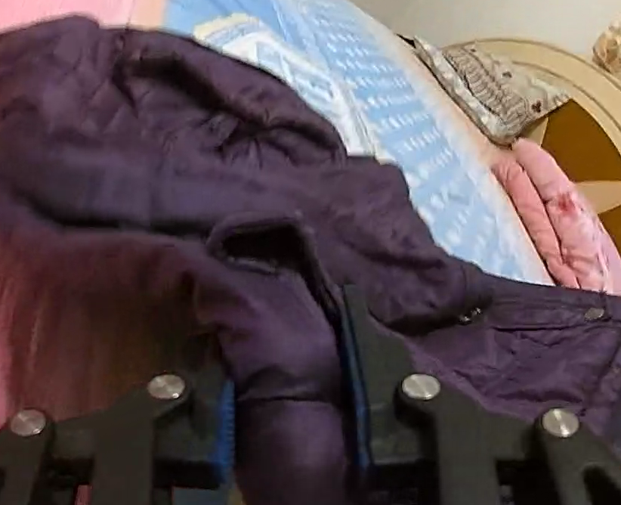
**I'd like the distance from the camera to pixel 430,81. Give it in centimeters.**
146.3 cm

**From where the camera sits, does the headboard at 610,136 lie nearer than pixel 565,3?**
Yes

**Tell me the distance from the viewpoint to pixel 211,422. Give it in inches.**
3.0 in

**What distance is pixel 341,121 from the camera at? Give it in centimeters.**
68.1 cm

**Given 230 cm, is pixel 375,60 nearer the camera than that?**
Yes

